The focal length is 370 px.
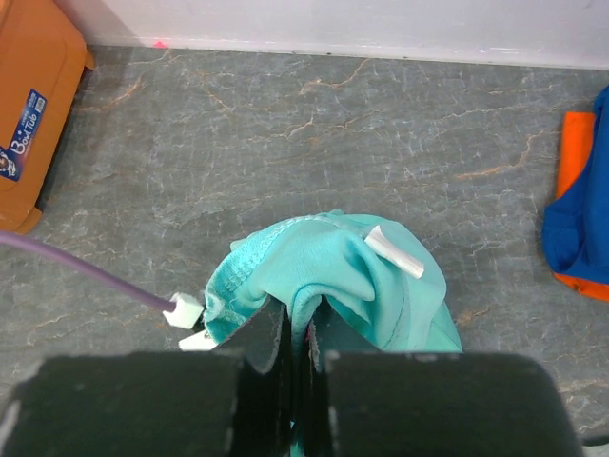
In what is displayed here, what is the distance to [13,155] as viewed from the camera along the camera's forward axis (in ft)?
1.510

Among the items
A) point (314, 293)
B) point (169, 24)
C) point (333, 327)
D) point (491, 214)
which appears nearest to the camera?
point (333, 327)

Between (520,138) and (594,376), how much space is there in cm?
27.6

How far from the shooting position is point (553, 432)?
3.0cm

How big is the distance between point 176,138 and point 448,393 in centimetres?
55.1

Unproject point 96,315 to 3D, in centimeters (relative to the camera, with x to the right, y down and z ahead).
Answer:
(-26.7, 11.2, 47.7)

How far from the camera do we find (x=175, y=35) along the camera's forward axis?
0.566m

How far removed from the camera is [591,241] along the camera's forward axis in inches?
14.17

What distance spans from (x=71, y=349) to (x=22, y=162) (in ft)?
0.817

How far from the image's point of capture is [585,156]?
415 millimetres

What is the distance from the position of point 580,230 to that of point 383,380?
1.470ft

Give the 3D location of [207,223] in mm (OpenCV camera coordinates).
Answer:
(-124, -8, 487)

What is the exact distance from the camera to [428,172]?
46.1 cm

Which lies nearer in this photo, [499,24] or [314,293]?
[314,293]

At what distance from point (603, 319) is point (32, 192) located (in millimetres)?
708

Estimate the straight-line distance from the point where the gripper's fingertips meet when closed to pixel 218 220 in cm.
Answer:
35.5

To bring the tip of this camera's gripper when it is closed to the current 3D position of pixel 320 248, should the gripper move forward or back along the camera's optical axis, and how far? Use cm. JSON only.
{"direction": "back", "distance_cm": 2.1}

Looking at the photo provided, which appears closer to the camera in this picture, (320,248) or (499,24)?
(320,248)

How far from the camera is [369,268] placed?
135 mm

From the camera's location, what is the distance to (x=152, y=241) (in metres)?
0.492

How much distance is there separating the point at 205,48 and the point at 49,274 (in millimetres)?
396

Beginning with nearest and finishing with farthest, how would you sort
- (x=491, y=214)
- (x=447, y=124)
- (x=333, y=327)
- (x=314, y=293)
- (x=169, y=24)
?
1. (x=333, y=327)
2. (x=314, y=293)
3. (x=491, y=214)
4. (x=447, y=124)
5. (x=169, y=24)

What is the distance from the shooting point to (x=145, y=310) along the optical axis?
469 millimetres

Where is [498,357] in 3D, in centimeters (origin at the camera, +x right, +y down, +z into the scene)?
(1.8, 1.2, 3.4)

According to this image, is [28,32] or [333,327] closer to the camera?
[333,327]

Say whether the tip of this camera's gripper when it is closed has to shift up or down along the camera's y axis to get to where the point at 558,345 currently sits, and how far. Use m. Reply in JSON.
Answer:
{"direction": "down", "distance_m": 0.103}

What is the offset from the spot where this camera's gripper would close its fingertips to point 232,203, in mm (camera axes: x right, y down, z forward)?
(-90, -55, 340)
